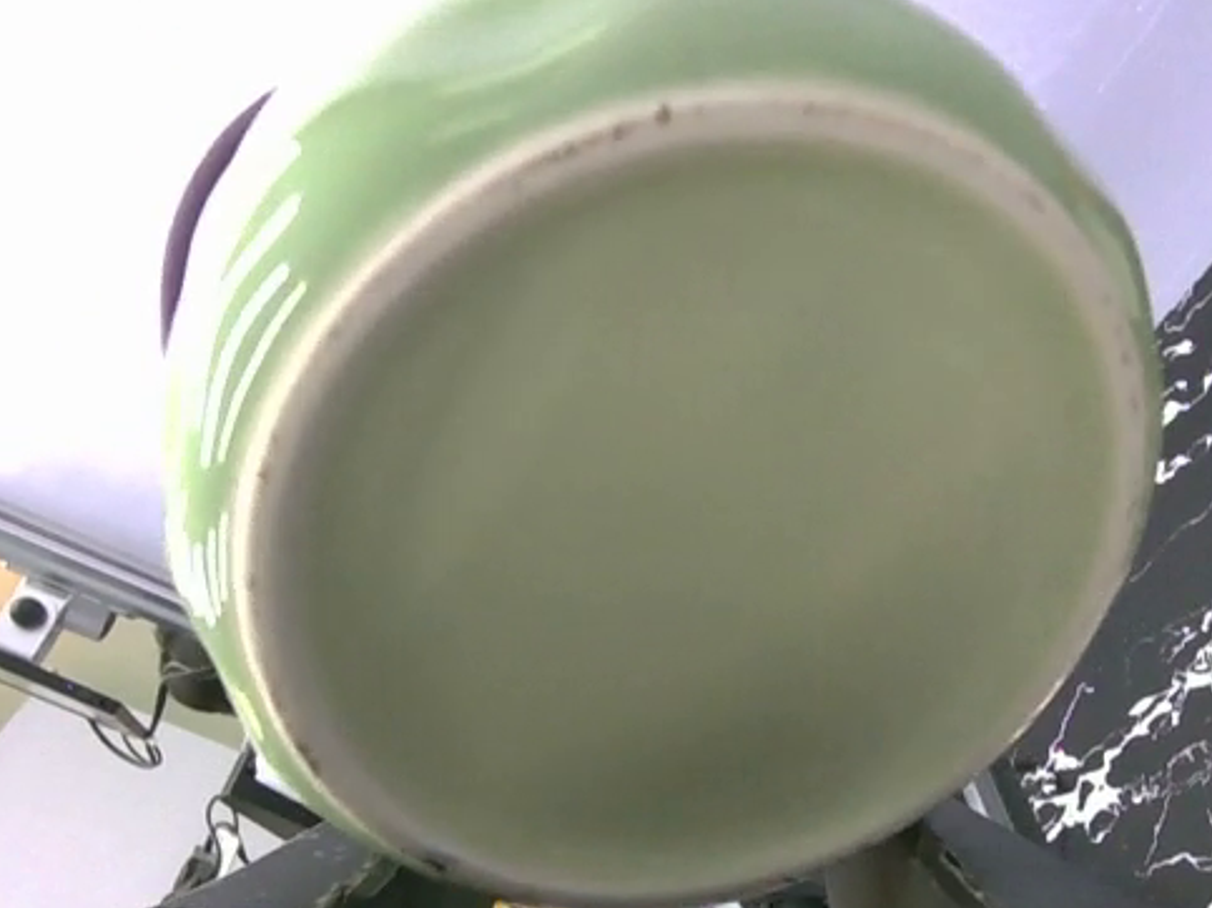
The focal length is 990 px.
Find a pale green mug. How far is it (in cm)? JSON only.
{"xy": [666, 427], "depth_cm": 8.0}
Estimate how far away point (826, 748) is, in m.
0.101
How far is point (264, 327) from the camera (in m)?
0.069
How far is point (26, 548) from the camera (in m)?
0.726
